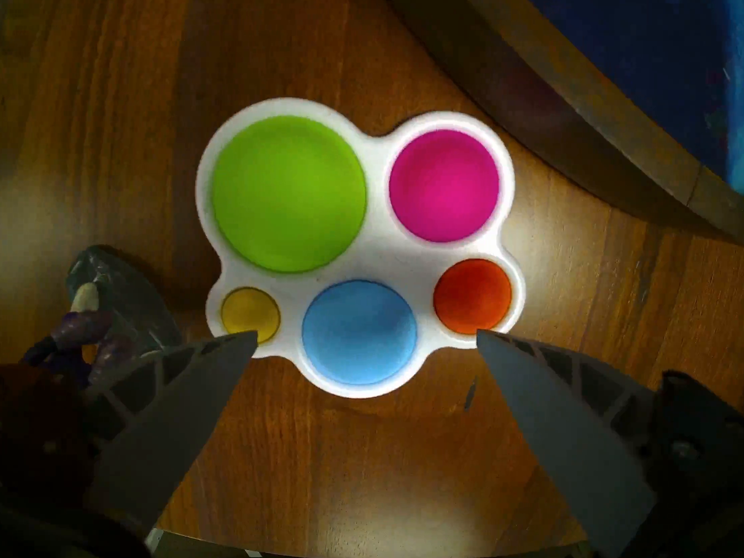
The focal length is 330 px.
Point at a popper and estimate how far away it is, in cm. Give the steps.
Location: (356, 242)
Endpoints: (218, 257), (501, 233)
Apparent span = √((501 - 218)² + (257 - 233)²) = 284 px
Actual span ≈ 11.5 cm
Distance = focal length × actual span / apparent span = 330 × 11.5 / 284 = 13.4 cm
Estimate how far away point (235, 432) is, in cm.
15.2
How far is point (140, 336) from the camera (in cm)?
12.1
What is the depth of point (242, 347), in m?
0.10
